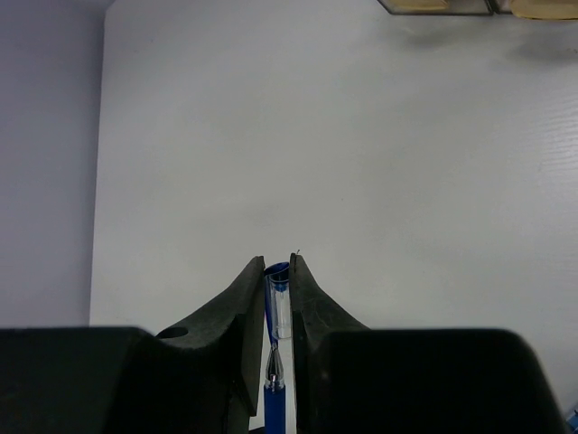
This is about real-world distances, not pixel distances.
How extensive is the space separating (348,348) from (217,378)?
3.1 centimetres

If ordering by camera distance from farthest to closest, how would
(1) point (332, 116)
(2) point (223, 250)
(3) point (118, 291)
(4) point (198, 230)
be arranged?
(3) point (118, 291) > (4) point (198, 230) > (2) point (223, 250) > (1) point (332, 116)

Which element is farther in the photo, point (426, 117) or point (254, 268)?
point (426, 117)

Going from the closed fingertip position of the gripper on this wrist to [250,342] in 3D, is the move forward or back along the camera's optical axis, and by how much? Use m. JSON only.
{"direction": "back", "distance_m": 0.057}

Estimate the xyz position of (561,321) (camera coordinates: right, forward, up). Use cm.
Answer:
(14.8, 19.4, -5.6)

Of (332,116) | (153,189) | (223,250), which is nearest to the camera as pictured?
(332,116)

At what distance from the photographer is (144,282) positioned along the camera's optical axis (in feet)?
1.620

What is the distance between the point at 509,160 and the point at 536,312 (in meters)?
0.090

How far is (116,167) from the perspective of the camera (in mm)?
584

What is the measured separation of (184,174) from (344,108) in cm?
23.6

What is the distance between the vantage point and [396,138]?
0.265 meters

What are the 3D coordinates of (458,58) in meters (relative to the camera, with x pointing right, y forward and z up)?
(0.114, 0.240, 0.109)

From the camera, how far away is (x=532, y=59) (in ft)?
0.693

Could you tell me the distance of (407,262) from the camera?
0.253 metres

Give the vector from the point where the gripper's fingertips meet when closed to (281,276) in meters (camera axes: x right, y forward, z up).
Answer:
(0.001, 0.000, -0.004)

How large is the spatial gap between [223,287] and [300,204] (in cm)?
13.3

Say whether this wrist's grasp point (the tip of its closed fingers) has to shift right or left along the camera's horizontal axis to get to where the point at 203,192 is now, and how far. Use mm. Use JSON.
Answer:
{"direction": "left", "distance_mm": 97}

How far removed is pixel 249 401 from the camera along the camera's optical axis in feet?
0.298

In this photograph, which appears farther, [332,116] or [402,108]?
[332,116]

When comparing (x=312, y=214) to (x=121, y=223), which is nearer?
(x=312, y=214)

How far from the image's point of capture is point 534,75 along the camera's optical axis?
8.28 inches

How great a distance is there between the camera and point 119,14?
0.633 metres

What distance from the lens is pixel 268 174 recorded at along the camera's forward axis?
351mm

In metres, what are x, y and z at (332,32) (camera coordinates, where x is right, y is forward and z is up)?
(0.037, 0.312, 0.165)

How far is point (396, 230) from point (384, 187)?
0.034 meters

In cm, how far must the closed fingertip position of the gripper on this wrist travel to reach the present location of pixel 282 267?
0.3

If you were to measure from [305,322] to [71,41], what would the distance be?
78.7 centimetres
